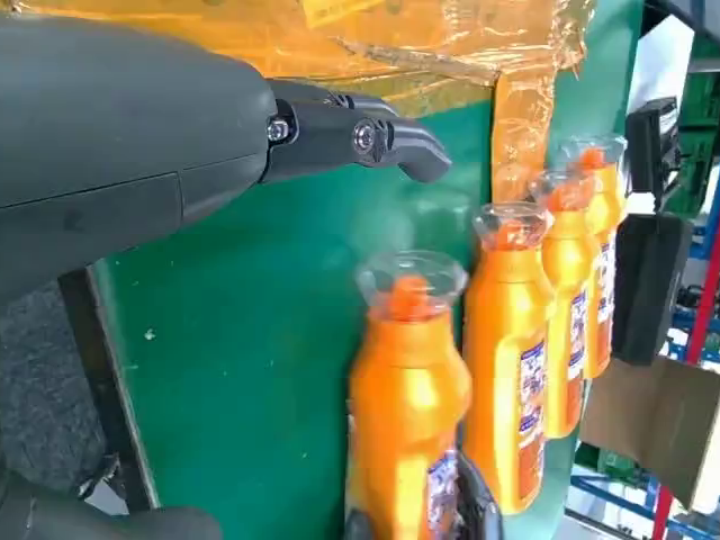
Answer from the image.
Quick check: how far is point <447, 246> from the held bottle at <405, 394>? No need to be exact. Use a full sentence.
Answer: The straight-line distance between point <447, 246> and the held bottle at <405, 394> is 15 cm.
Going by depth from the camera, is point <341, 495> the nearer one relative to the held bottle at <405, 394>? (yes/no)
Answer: No.
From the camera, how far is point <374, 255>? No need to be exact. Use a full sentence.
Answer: Point <374, 255> sits 32 cm from the camera.
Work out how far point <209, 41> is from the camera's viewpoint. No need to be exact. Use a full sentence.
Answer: In this image, the depth of point <209, 41> is roughly 19 cm.
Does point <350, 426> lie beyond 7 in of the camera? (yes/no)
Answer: Yes.
